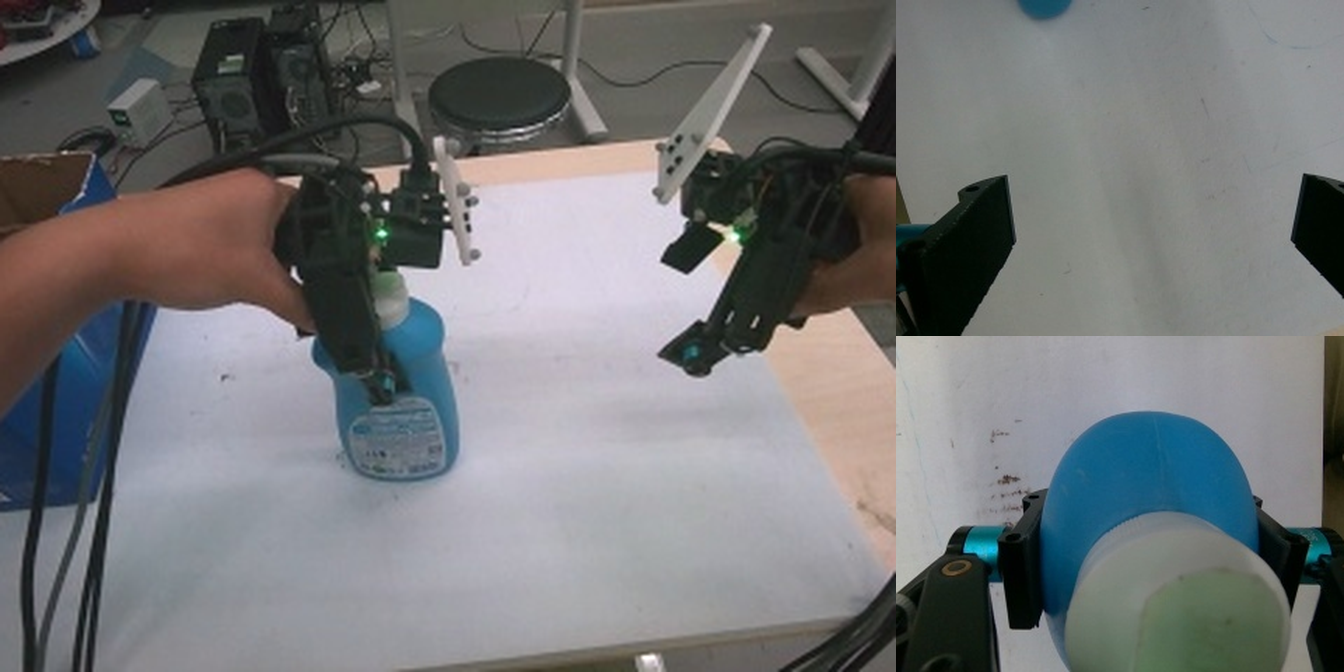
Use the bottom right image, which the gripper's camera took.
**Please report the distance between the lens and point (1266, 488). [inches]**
9.2 in

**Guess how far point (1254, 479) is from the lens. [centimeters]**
23.2 cm

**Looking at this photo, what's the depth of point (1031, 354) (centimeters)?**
21.0 cm

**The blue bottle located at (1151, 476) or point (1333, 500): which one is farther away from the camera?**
Point (1333, 500)

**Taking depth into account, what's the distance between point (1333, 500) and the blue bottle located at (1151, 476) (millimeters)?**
391 mm

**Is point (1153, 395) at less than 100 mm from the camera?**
No

